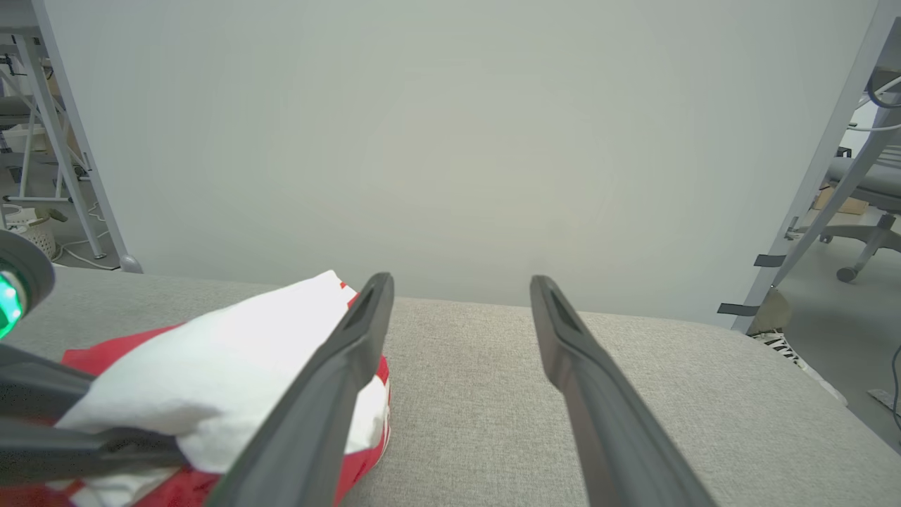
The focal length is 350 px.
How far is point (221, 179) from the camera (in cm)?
59.6
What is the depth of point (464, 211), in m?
0.554
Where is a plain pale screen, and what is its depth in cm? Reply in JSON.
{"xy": [450, 140], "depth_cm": 51.1}
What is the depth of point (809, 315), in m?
1.262
